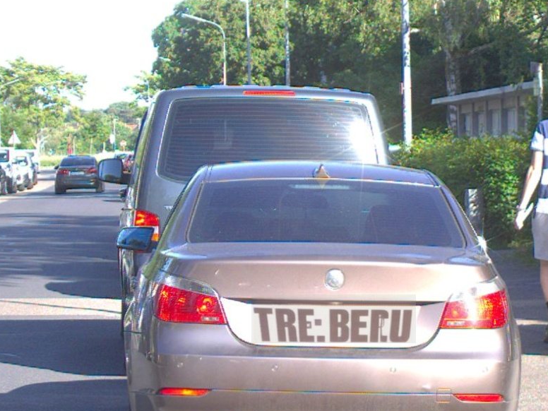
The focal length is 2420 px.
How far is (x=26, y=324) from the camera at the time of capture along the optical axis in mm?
21142

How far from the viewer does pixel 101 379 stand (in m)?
16.1

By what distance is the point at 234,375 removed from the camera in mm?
10310

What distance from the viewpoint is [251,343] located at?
1035cm

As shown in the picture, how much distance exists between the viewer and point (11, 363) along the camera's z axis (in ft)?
56.9

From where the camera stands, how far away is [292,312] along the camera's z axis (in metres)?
10.1

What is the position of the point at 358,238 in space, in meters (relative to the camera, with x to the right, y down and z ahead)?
(0.39, 0.15, 11.11)

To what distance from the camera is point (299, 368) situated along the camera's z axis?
1025 centimetres

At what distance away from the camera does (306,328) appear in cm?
1040

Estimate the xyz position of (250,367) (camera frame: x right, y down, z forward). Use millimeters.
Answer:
(-101, 681, 10255)

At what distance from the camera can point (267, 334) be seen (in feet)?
34.1

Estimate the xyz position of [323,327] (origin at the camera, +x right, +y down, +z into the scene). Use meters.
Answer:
(0.21, 0.53, 10.52)

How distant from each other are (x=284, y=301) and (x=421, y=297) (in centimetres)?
59

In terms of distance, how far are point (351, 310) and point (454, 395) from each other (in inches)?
22.4

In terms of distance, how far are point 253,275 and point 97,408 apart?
13.8 feet
